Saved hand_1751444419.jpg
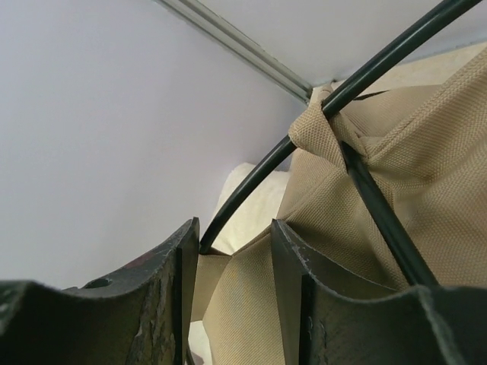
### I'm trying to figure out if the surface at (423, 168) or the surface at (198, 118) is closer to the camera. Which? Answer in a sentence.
Of the two, the surface at (423, 168) and the surface at (198, 118), the one nearest the camera is the surface at (423, 168).

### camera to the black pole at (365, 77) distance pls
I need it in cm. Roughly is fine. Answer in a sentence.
The range from the camera to the black pole at (365, 77) is 9 cm.

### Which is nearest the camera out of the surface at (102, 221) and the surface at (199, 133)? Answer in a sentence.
In the comparison between the surface at (102, 221) and the surface at (199, 133), the closer to the camera is the surface at (102, 221).

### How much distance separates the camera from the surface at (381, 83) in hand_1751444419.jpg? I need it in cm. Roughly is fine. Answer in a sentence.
Relative to the camera, the surface at (381, 83) in hand_1751444419.jpg sits at a depth of 49 cm.

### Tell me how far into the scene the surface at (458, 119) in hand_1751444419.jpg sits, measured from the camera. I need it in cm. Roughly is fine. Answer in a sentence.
The distance from the camera to the surface at (458, 119) in hand_1751444419.jpg is 9 cm.

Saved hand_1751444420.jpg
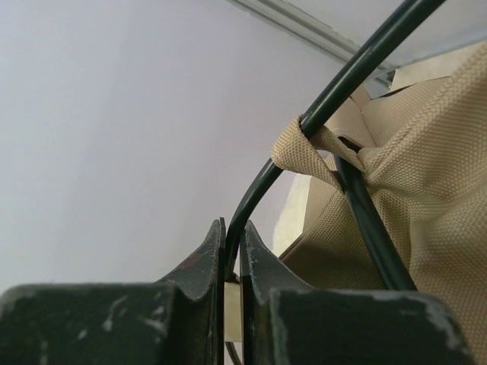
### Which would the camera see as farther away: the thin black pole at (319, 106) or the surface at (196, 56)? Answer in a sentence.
Of the two, the thin black pole at (319, 106) and the surface at (196, 56), the farther is the surface at (196, 56).

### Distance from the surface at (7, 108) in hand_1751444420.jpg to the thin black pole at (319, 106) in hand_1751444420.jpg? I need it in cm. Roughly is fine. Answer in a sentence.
Taking depth into account, the thin black pole at (319, 106) in hand_1751444420.jpg and the surface at (7, 108) in hand_1751444420.jpg are 49 cm apart.

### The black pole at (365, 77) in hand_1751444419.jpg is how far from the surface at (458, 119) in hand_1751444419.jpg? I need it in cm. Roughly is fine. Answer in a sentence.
The direct distance between the surface at (458, 119) in hand_1751444419.jpg and the black pole at (365, 77) in hand_1751444419.jpg works out to 3 cm.

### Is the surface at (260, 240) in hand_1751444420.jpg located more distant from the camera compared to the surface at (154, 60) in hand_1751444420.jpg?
No

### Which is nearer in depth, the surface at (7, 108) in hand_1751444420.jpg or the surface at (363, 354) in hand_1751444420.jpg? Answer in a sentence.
Between the surface at (363, 354) in hand_1751444420.jpg and the surface at (7, 108) in hand_1751444420.jpg, the nearer to the camera turns out to be the surface at (363, 354) in hand_1751444420.jpg.

